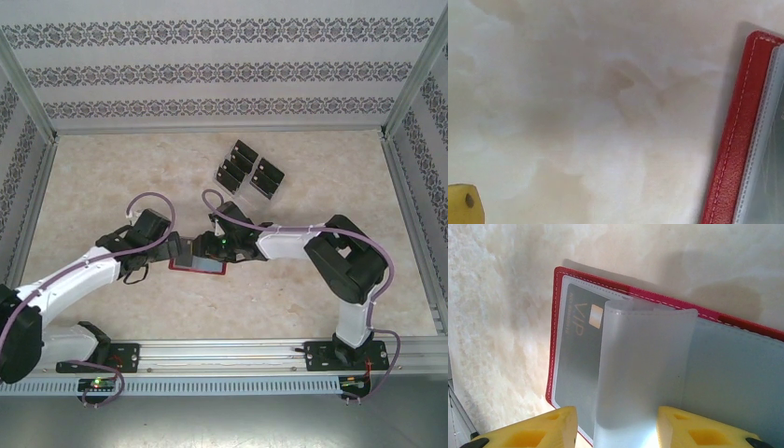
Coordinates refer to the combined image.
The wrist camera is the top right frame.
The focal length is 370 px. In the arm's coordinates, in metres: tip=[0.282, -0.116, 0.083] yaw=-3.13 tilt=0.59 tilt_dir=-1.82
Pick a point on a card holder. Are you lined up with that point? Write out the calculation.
Card holder: at (730, 153)
Going straight down, the gripper lands at: (637, 166)
Error right in the image ≈ 0.041 m
Error up in the image ≈ 0.007 m
Image right, in the arm's axes = (cos(yaw), sin(yaw)) = (cos(-3.13), sin(-3.13)) = (-1.000, -0.012)
Image up, in the arm's axes = (-sin(yaw), cos(yaw)) = (0.012, -1.000)
Move = error right × image right + error up × image up = 0.041 × (-1.000, -0.012) + 0.007 × (0.012, -1.000) = (-0.041, -0.007) m
Target = tip + move = (0.282, -0.116) + (-0.041, -0.007) = (0.241, -0.123) m
Distance to move = √((-0.041)² + (-0.007)²) = 0.042 m
Lined up (within 0.02 m)? 0.042 ≥ 0.02, so no
